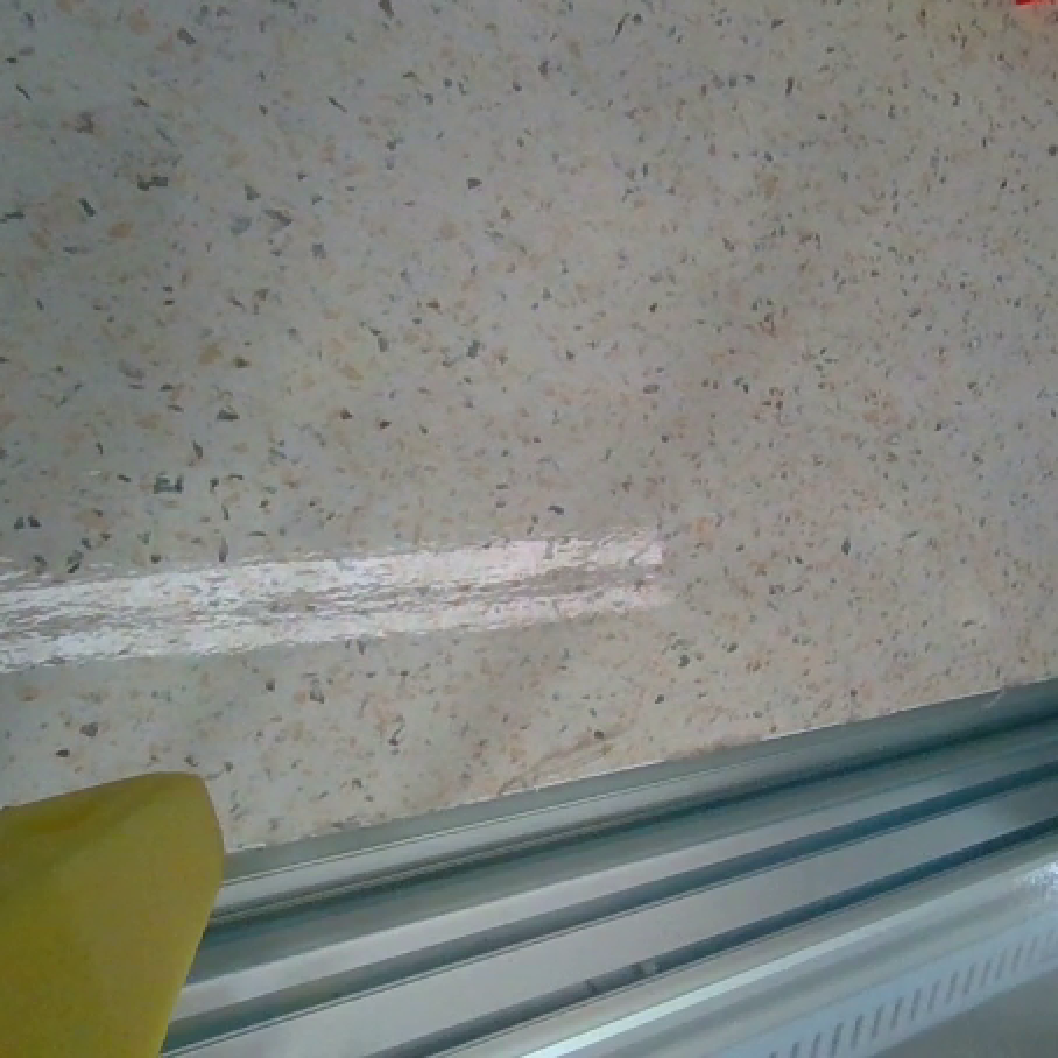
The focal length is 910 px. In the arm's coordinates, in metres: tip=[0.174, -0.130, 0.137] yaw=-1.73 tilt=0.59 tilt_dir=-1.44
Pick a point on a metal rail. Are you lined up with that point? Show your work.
Metal rail: at (723, 802)
Spot straight below the gripper: (349, 501)
Gap right in the image ≈ 0.107 m
Gap up in the image ≈ -0.122 m
Image right, in the arm's axes = (cos(yaw), sin(yaw)) = (cos(-1.73), sin(-1.73)) = (-0.159, -0.987)
Image up, in the arm's axes = (-sin(yaw), cos(yaw)) = (0.987, -0.159)
Move = gap right × image right + gap up × image up = 0.107 × (-0.159, -0.987) + (-0.122) × (0.987, -0.159) = (-0.137, -0.086) m
New position = tip + move = (0.174, -0.130) + (-0.137, -0.086) = (0.037, -0.216) m
Length of the move = √((-0.137)² + (-0.086)²) = 0.162 m
Lined up (within 0.02 m)? 0.162 ≥ 0.02, so no
